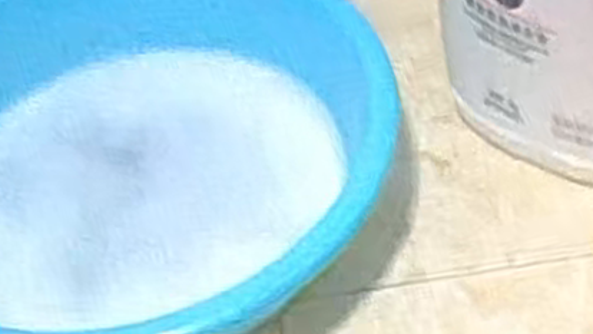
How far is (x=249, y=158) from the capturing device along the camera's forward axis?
0.855 m

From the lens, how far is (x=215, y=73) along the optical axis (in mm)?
888

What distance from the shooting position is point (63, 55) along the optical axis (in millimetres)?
891

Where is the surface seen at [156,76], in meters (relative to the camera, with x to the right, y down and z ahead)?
(-0.106, -0.069, 0.892)

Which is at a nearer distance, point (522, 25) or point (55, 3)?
point (522, 25)

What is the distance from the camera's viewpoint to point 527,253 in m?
0.793

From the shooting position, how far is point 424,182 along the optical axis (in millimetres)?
842

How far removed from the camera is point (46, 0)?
87.6cm

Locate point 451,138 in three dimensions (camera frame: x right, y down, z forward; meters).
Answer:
(0.120, -0.022, 0.872)

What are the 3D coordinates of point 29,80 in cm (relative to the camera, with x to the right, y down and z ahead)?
(-19.9, -6.5, 89.0)

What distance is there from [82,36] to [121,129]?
0.080 metres

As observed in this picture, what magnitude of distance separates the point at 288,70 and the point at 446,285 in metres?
0.218

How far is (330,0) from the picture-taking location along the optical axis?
33.58 inches

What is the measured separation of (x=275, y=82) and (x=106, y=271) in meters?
0.191

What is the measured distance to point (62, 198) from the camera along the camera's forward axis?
847 mm

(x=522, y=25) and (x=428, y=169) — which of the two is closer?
(x=522, y=25)

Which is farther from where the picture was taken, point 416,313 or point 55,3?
point 55,3

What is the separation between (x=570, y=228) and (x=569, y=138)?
0.066 meters

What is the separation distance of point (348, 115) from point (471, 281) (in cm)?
16.7

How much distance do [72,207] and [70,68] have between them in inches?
4.57

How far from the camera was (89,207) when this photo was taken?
0.843 m
